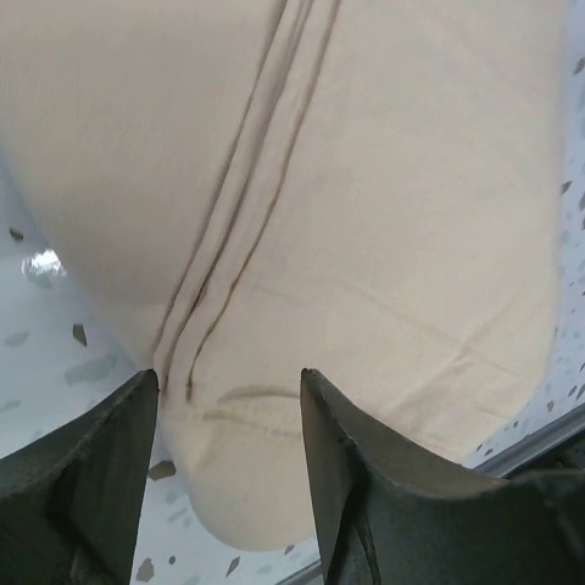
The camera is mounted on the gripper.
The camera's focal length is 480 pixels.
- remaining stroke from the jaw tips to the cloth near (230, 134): 11.0 centimeters
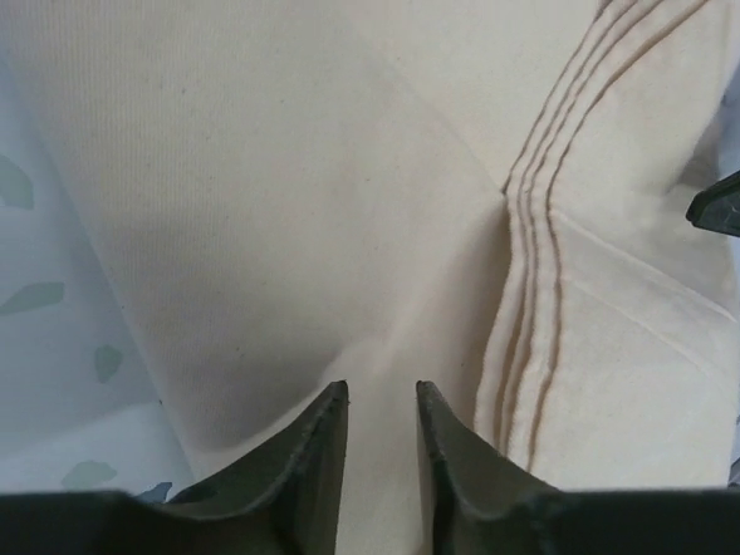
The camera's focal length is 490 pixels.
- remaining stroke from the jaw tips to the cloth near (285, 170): 4.0 centimeters
